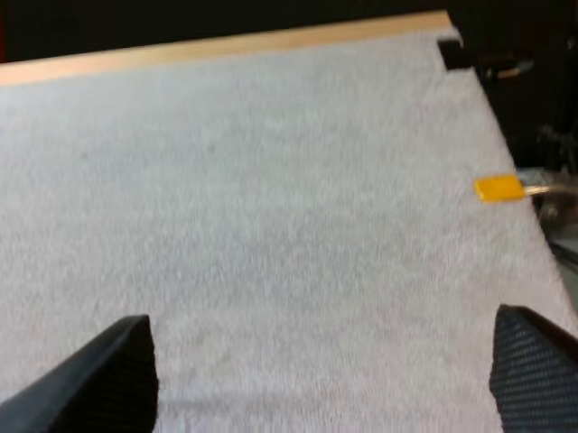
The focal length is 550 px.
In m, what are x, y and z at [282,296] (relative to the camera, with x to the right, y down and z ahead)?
(-0.010, 0.052, 0.402)

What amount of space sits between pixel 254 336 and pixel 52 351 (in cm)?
14.8

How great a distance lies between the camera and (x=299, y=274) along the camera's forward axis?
41.5cm

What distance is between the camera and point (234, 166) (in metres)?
0.51

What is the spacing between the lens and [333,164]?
0.50 metres

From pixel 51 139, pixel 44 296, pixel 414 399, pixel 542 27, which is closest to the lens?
pixel 414 399

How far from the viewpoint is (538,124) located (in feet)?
3.58

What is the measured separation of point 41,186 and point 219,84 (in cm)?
21.4

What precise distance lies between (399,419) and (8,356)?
0.923ft

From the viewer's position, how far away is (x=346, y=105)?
55.5 cm

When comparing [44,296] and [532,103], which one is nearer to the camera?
[44,296]

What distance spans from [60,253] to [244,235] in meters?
0.16

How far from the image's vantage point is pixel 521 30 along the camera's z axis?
0.97 meters

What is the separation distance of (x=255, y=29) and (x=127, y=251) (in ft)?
1.83

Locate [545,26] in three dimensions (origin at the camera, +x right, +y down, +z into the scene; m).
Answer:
(0.437, -0.348, 0.970)

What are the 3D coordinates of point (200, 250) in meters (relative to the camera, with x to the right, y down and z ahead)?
(-0.078, 0.021, 0.448)

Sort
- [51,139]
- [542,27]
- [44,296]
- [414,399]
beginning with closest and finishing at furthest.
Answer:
1. [414,399]
2. [44,296]
3. [51,139]
4. [542,27]

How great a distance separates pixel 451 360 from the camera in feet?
1.14

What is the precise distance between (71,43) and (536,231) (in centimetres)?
89.7

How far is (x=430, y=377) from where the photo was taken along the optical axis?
34.0 centimetres

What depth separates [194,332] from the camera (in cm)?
39.2

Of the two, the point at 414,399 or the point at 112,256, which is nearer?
the point at 414,399

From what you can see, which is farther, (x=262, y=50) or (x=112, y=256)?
(x=262, y=50)
